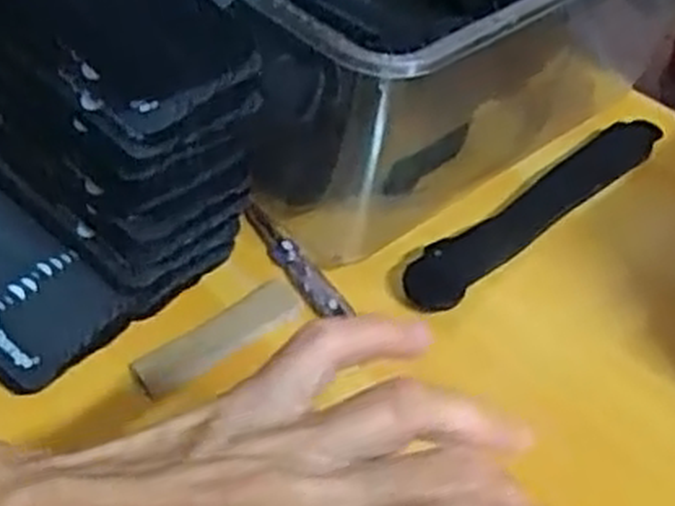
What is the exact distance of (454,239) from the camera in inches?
18.61

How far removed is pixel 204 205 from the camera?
41.0cm

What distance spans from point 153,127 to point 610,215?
10.77 inches

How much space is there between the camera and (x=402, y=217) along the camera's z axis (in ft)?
1.570

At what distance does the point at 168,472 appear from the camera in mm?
241

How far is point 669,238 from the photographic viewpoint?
51.6 cm

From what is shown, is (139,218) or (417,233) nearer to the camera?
(139,218)

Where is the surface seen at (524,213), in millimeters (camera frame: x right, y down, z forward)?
(99, -21, 507)

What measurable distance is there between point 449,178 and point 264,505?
0.309 metres

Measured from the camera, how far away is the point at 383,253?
0.464 m

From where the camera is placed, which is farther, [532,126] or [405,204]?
[532,126]

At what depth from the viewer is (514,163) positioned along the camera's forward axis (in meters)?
0.532

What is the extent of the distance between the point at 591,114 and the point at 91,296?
1.052 ft

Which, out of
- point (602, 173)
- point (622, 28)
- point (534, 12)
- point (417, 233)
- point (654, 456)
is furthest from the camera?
point (622, 28)

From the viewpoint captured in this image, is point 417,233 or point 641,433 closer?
point 641,433

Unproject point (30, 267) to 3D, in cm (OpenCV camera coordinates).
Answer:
(-14.1, 0.7, 41.7)

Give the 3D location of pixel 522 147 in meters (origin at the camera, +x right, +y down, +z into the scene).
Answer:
(0.105, -0.060, 0.543)

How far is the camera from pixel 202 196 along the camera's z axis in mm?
406

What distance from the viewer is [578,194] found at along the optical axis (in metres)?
0.526

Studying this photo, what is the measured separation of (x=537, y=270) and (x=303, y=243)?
0.391ft

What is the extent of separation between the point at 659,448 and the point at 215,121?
0.240 meters

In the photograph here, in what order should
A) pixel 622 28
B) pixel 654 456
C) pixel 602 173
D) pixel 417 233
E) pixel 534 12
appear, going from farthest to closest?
pixel 622 28 > pixel 602 173 > pixel 417 233 > pixel 654 456 > pixel 534 12
